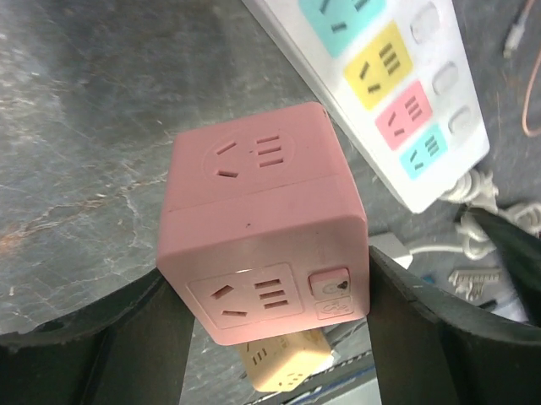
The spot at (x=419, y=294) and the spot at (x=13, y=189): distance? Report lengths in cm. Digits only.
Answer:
18.2
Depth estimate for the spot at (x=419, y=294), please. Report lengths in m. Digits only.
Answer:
0.089
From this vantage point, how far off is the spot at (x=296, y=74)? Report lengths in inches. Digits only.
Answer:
7.9
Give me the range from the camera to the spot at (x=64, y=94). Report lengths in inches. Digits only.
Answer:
6.3
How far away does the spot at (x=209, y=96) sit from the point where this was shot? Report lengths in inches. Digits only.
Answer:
7.4
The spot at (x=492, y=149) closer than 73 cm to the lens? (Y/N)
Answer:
Y
